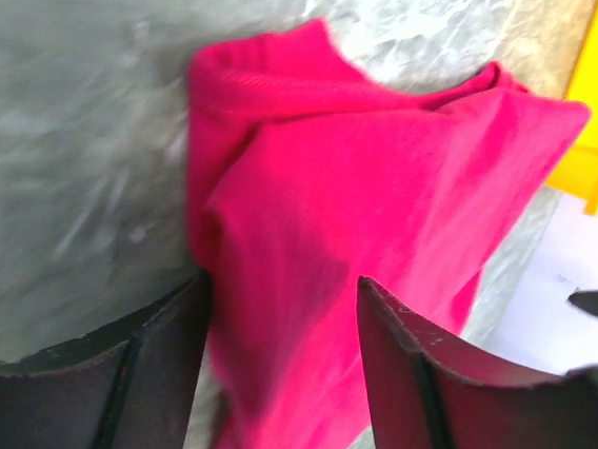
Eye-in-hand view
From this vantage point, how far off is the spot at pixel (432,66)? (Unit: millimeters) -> 201 millimeters
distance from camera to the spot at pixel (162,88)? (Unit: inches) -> 4 inches
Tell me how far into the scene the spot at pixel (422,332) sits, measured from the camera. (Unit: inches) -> 4 inches
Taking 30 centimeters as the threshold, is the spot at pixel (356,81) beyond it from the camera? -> no
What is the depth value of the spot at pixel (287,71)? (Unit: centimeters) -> 13 centimeters
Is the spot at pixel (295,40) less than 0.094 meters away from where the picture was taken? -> no
